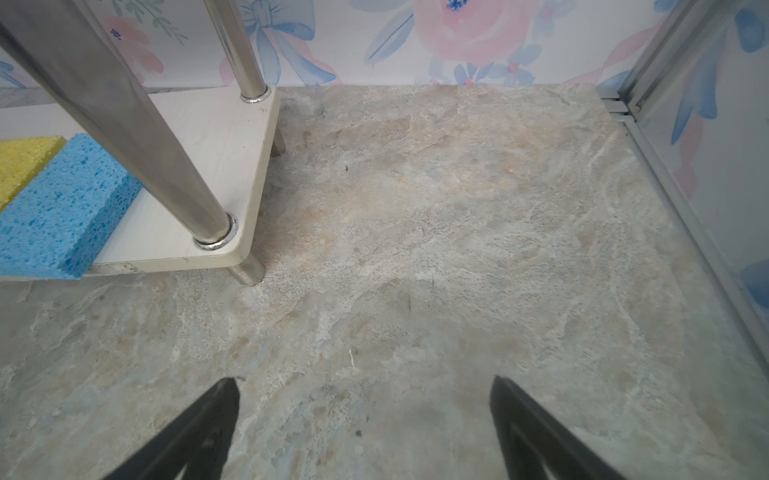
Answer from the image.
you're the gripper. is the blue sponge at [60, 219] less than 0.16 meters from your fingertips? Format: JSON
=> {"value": false}
